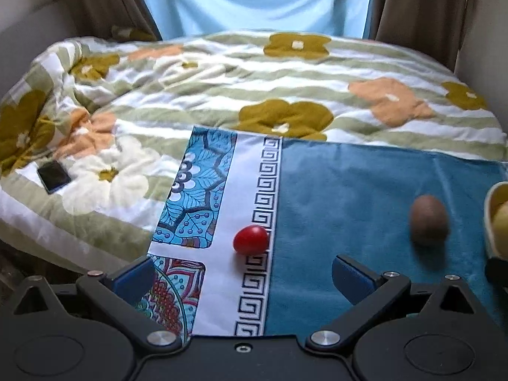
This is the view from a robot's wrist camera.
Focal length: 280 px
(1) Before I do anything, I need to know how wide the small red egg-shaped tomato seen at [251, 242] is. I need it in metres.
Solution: The small red egg-shaped tomato seen at [251, 242]: about 0.033 metres.
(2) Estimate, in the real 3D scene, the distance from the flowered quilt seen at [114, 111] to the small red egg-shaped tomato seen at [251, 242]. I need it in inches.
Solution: My estimate is 30.1 inches.
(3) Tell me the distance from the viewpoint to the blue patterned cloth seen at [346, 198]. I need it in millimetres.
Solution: The depth is 307 millimetres.
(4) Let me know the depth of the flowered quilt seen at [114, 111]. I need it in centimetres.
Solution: 80.6 centimetres or so.
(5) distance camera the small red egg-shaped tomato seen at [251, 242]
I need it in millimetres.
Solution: I'd say 258 millimetres.
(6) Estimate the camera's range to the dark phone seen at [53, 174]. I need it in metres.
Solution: Maybe 0.633 metres.
